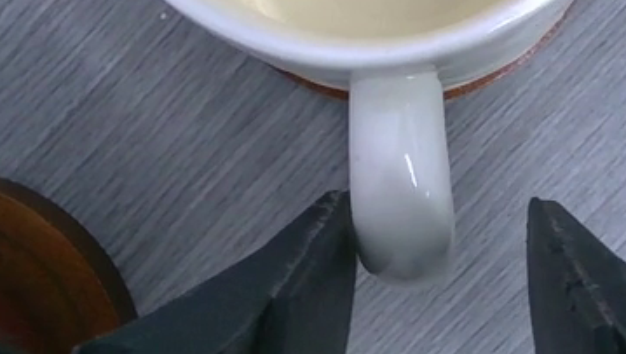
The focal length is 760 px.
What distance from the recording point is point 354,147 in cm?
12.3

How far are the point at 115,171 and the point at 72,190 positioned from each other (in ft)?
0.04

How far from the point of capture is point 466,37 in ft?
0.35

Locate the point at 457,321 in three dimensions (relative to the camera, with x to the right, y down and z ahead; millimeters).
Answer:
(41, 41, 211)

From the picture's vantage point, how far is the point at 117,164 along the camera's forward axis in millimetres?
220

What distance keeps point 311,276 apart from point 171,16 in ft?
0.40

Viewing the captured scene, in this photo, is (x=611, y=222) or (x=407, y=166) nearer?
(x=407, y=166)

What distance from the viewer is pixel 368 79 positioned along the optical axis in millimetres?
119

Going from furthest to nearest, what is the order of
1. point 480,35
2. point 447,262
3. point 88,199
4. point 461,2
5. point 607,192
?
point 88,199
point 607,192
point 461,2
point 447,262
point 480,35

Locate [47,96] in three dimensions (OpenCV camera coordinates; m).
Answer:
(-0.071, -0.022, 0.220)

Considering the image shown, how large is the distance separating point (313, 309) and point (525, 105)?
0.11 metres

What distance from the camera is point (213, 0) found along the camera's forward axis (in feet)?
0.37

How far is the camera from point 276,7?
16.6cm

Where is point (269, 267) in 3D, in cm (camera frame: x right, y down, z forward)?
(-0.5, 1.2, 10.8)

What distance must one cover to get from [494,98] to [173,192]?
9.2cm

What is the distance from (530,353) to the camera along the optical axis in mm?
209

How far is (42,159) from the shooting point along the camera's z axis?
0.22 metres

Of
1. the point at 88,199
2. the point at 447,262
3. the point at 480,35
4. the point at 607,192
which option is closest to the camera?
the point at 480,35

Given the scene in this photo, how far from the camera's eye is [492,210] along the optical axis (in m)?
0.20

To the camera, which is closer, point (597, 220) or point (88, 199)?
point (597, 220)

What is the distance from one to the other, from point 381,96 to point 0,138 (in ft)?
0.46

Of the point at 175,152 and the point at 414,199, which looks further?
the point at 175,152

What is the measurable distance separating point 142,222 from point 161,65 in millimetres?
44
